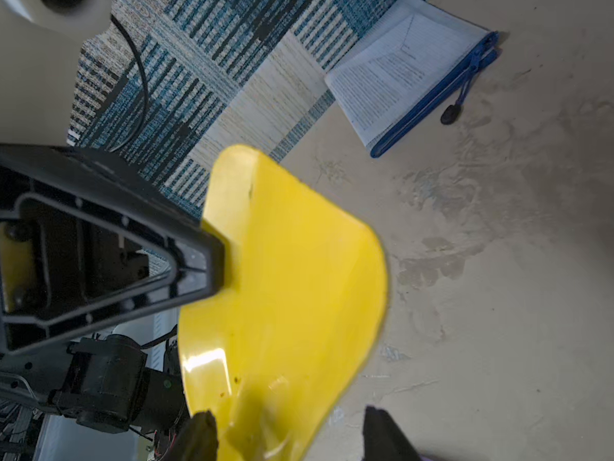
[INFO] claw alignment to the yellow shovel at pixel (277, 341) (centimetres; count left and down as positive): (0.3, -2.3)
[INFO] sensor-to-yellow shovel at pixel (277, 341) distance (centimetres): 9.2
